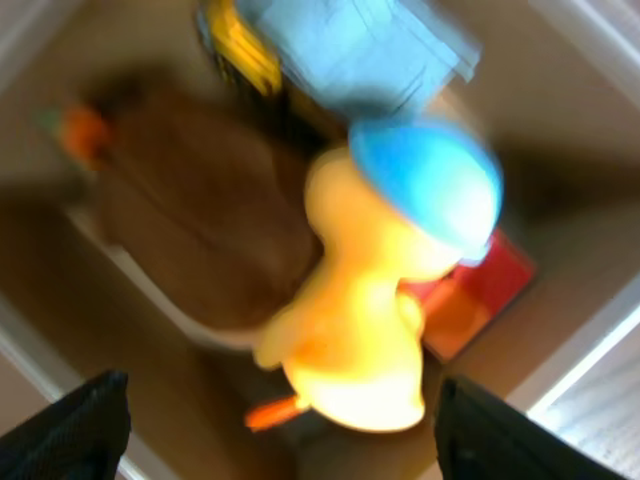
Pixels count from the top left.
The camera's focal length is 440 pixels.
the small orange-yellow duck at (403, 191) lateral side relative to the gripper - right
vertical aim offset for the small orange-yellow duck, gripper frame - up by 0.03 meters
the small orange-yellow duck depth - 0.12 meters
